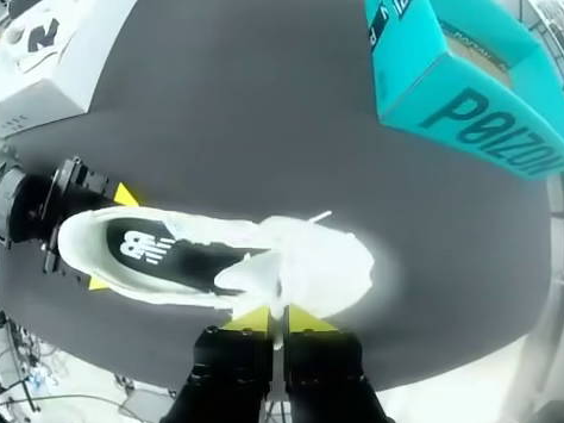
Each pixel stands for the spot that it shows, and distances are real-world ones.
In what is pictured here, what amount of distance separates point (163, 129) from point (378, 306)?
344mm

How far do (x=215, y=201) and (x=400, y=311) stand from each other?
263 millimetres

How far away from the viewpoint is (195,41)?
11.59 inches

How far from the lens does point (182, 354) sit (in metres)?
0.250

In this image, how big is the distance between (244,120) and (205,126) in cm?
4.8

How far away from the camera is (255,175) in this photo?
28.0cm

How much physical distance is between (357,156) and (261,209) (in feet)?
0.436

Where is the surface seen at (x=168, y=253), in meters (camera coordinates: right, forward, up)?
(-0.110, 0.224, -0.040)

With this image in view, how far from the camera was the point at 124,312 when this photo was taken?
0.249m

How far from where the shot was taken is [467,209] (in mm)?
301

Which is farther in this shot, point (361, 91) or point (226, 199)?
point (361, 91)

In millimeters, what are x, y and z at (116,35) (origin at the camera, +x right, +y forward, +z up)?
(-283, 278, 301)

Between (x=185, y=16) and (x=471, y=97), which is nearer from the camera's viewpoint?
(x=471, y=97)

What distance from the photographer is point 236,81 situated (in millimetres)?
292

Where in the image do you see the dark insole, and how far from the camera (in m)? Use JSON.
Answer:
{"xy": [154, 247], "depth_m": 0.221}

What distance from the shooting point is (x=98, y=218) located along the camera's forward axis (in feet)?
0.591

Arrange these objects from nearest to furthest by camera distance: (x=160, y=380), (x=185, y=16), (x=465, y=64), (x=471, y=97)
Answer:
(x=465, y=64) < (x=471, y=97) < (x=160, y=380) < (x=185, y=16)

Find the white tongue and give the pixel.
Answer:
(263, 275)

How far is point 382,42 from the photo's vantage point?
27.1 cm
